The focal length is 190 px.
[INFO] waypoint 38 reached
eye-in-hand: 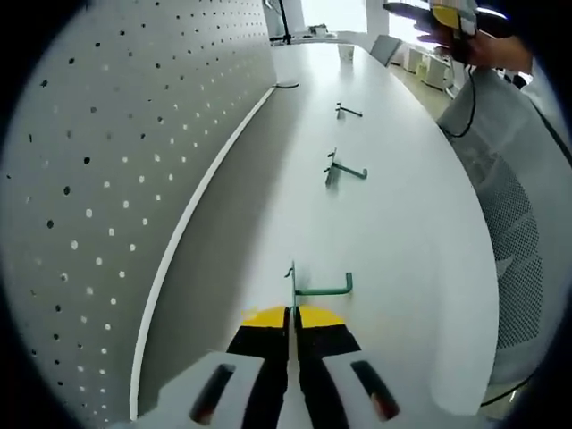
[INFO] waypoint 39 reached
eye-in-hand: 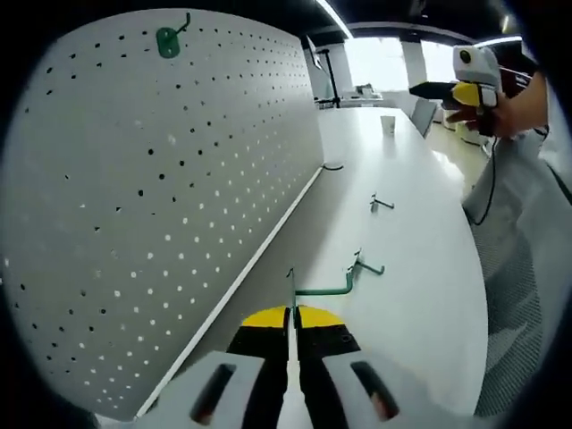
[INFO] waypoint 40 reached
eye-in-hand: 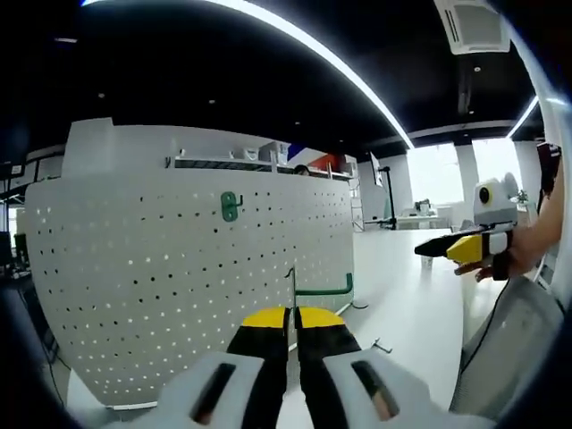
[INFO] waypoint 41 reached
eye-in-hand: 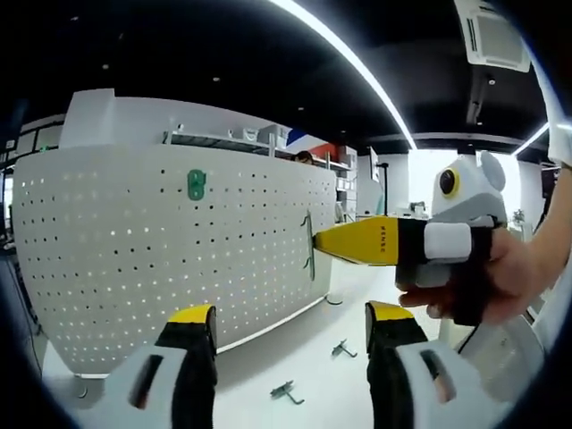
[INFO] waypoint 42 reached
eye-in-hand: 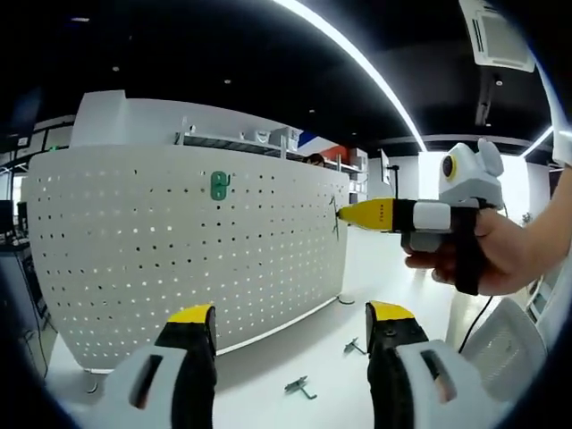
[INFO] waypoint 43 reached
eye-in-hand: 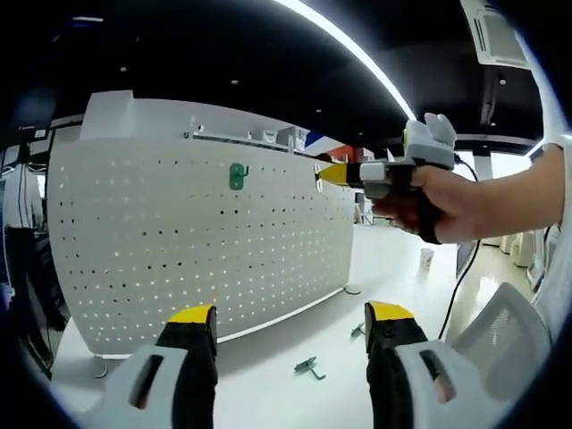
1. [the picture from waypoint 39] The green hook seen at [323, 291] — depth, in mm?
220 millimeters
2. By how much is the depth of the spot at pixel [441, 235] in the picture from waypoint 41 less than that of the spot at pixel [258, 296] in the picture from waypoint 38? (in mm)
60 millimeters
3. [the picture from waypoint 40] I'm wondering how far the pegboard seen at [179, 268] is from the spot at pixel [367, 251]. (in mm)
1149 millimeters
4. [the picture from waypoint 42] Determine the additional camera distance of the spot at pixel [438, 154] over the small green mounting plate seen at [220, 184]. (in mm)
3664 millimeters
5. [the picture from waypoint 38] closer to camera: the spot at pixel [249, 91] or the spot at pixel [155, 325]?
the spot at pixel [155, 325]
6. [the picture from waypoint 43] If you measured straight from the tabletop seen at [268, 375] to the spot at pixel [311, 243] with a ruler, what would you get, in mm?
301 millimeters
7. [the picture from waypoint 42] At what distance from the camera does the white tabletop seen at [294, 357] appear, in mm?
292 millimeters
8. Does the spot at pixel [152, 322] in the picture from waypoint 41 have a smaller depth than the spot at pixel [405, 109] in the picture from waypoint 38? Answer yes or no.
yes
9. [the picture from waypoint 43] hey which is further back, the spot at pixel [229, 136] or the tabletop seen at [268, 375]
the spot at pixel [229, 136]
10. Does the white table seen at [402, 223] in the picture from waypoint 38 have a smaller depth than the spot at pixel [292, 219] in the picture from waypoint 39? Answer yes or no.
yes
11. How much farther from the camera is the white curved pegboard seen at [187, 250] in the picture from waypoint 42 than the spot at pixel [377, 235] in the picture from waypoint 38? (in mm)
93 millimeters
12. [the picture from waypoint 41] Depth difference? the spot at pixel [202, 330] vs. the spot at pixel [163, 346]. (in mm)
23 millimeters
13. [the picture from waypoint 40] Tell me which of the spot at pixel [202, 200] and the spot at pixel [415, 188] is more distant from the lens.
the spot at pixel [415, 188]
